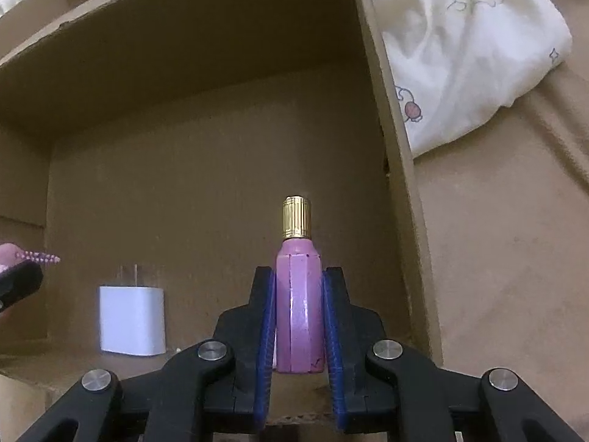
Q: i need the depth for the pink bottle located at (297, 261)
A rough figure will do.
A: 0.12 metres
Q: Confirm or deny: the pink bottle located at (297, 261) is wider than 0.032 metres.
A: no
